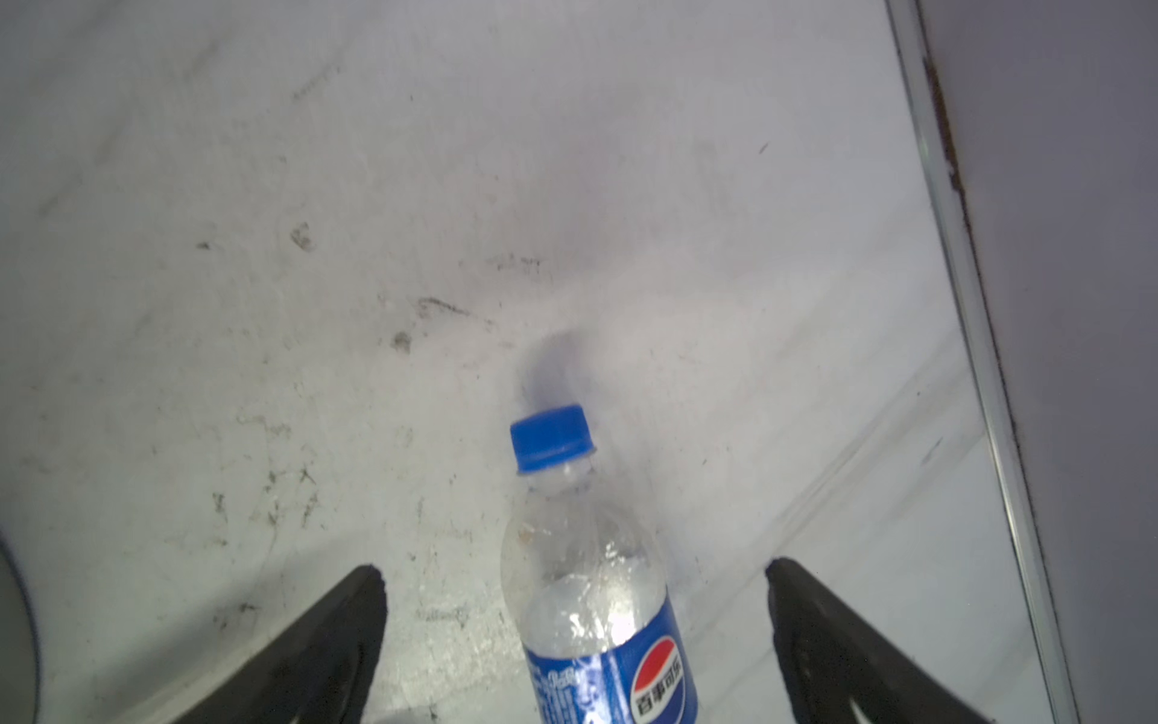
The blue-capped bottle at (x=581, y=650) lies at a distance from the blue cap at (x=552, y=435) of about 6.8 cm.
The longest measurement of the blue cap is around 2.8 cm.
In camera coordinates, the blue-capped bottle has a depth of 13.9 cm.
